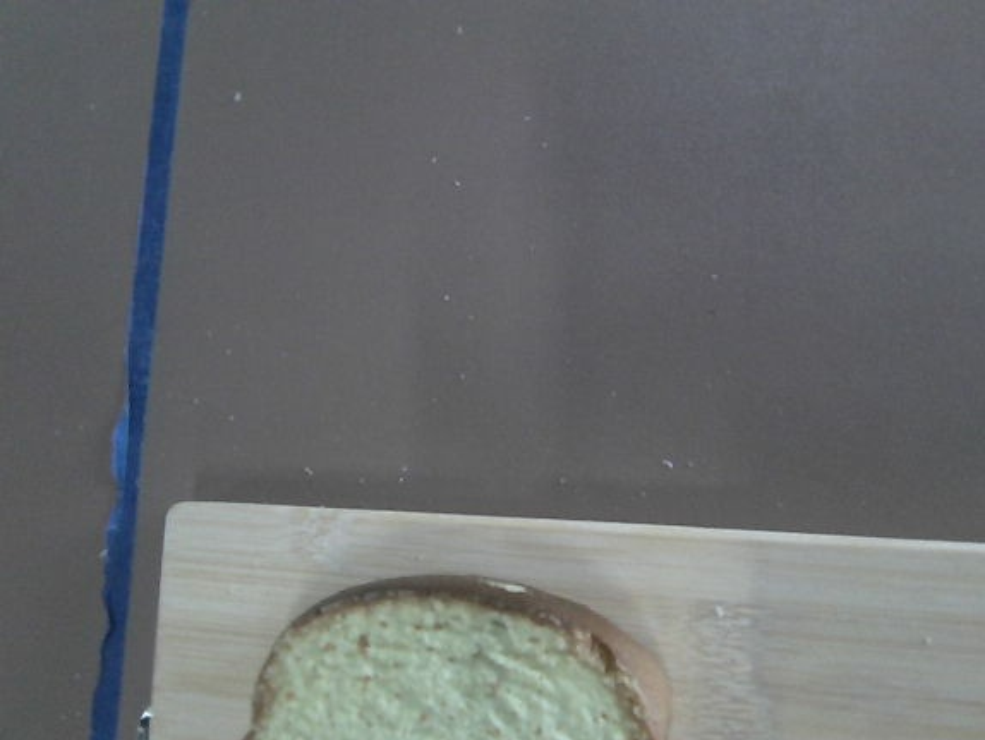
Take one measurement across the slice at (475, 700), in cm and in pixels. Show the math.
Real span ≈ 10.5 cm
Edge pixels: (254, 700), (668, 700)
Span in the image = 668 - 254 = 414 px
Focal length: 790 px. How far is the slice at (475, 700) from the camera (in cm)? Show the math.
Depth = focal length × real span / span in the image = 790 × 10.5 / 414 = 20.0 cm
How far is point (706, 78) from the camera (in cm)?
22.6
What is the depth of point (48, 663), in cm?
25.8
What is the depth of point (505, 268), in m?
0.24
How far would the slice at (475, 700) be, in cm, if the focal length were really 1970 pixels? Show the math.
Depth = focal length × real span / span in the image = 1970 × 10.5 / 414 = 50.0 cm
